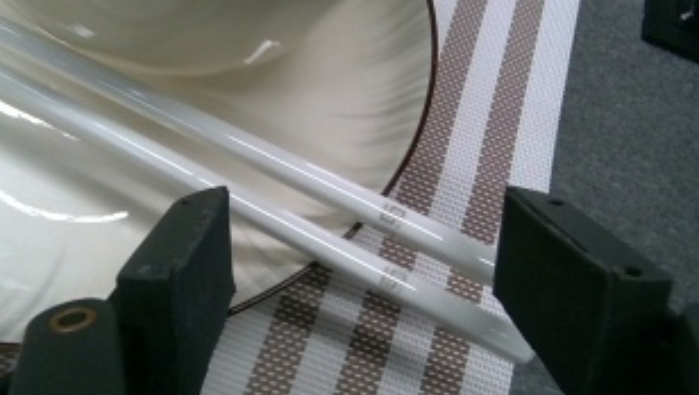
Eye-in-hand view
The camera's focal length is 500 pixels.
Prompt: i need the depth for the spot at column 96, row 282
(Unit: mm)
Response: About 117 millimeters

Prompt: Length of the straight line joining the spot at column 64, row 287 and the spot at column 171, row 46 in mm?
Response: About 63 millimeters

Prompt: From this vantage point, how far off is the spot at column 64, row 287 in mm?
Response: About 115 millimeters

